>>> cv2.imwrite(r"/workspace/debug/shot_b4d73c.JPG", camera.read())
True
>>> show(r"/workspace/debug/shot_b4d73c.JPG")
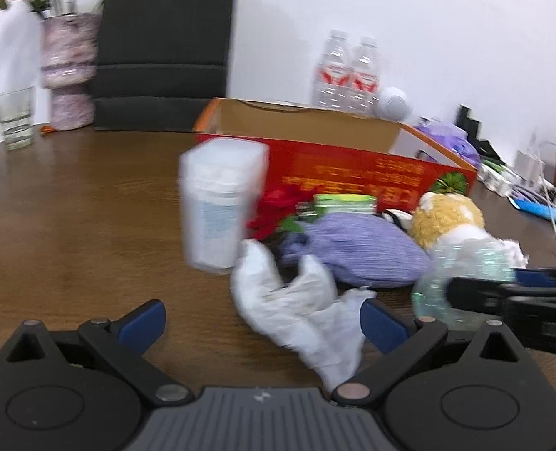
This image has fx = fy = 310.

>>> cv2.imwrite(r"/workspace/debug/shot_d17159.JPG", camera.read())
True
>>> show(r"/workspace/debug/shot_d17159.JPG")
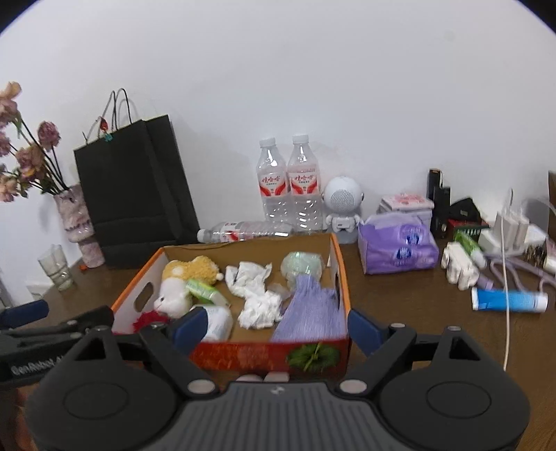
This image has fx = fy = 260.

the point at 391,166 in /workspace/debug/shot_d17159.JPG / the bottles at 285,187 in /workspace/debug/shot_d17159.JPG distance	24.2 cm
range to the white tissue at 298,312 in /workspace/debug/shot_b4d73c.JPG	16.7 cm
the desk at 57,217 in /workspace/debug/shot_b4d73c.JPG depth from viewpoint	24.7 cm
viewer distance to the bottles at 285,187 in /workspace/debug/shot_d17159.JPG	50.9 cm
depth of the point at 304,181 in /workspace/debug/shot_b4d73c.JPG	30.5 cm
